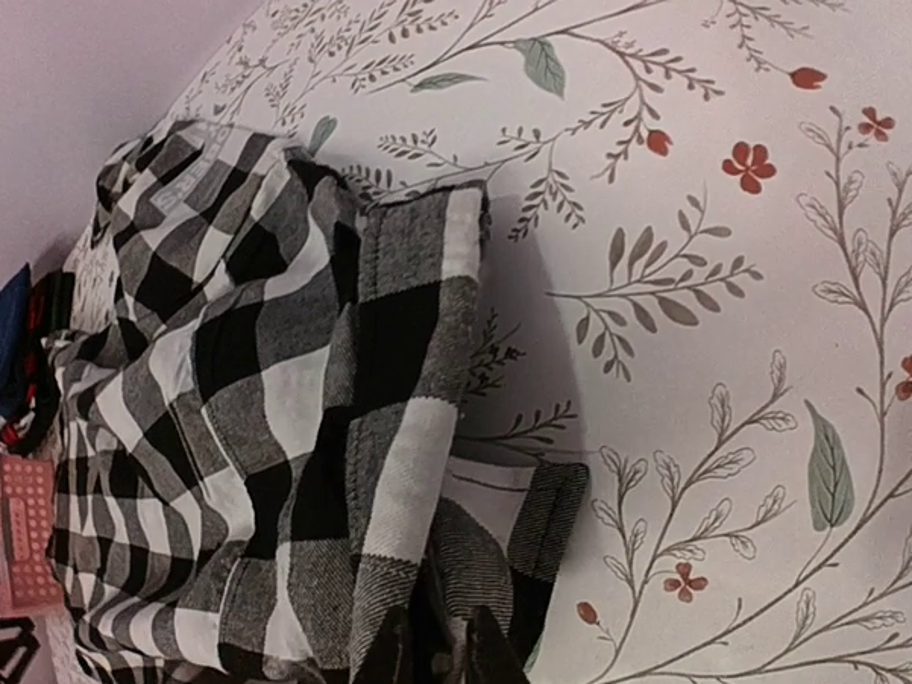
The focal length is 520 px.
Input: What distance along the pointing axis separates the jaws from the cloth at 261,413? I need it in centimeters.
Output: around 11.4 centimeters
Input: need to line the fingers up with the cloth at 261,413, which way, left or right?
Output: left
